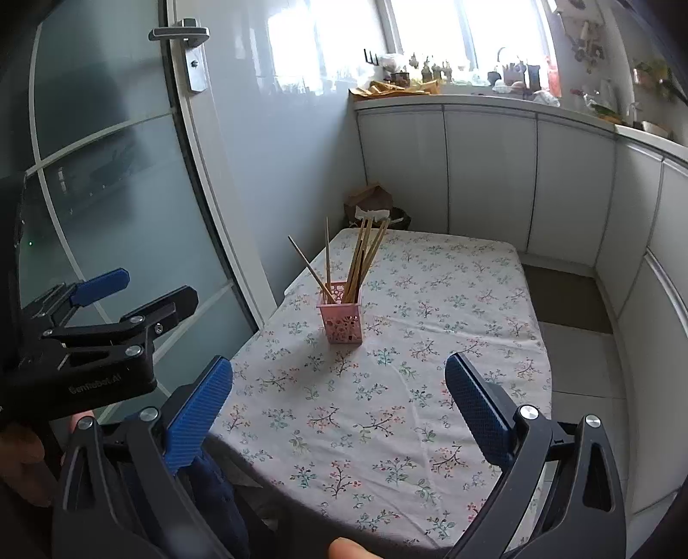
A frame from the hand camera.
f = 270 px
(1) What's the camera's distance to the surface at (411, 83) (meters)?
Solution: Somewhere near 1.24 m.
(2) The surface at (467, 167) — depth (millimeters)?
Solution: About 940 mm.
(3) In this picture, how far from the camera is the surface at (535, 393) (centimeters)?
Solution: It's about 32 cm away.
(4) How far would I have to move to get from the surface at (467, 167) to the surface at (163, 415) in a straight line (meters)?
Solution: I get 1.18 m.
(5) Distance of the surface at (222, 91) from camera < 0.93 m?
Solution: yes
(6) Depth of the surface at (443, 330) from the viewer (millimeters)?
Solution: Roughly 489 mm.
